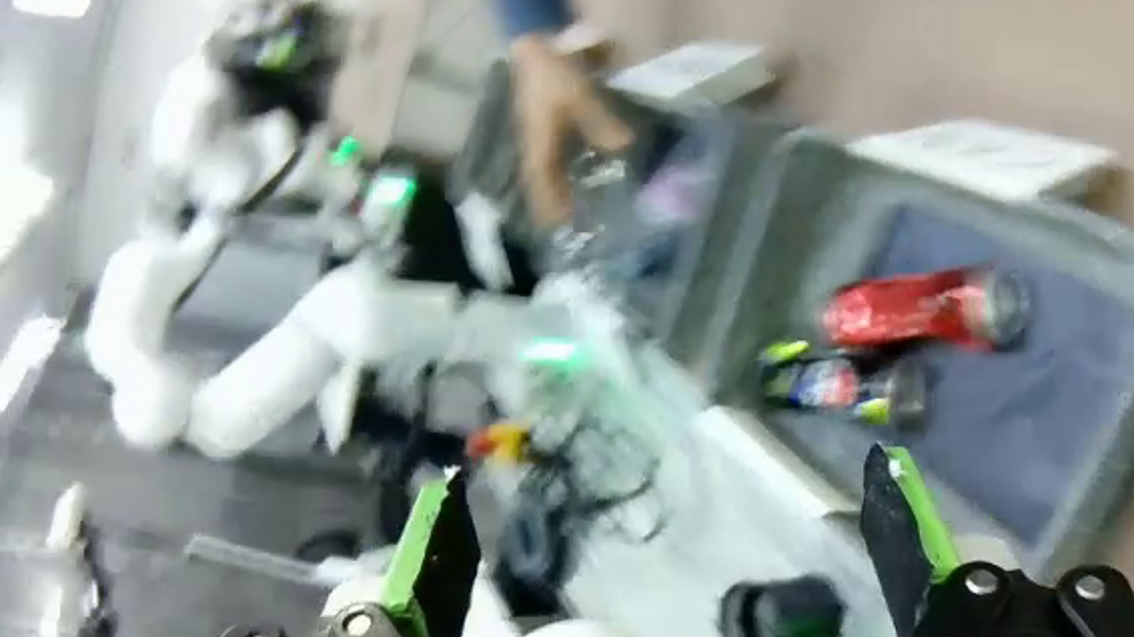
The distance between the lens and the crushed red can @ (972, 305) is 41.6 centimeters.
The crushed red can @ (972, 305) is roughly 4.1 centimeters across.
